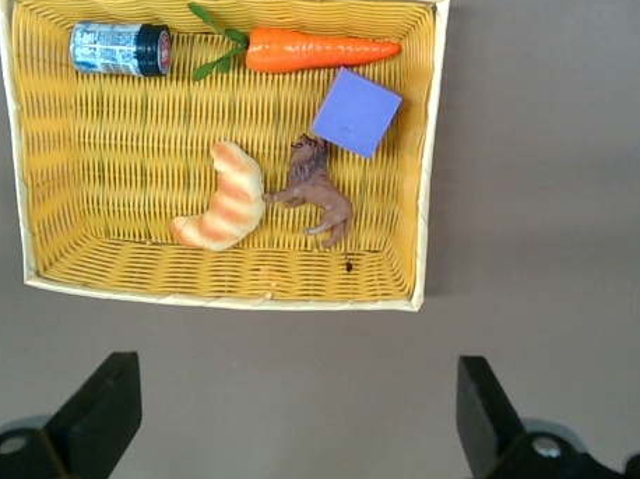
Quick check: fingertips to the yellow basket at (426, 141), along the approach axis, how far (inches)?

12.4 in

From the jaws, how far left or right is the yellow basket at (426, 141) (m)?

0.089 m right

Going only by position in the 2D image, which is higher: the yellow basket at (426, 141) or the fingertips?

the yellow basket at (426, 141)

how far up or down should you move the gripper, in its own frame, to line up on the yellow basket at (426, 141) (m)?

0.049 m up

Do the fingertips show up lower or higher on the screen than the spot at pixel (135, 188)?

lower

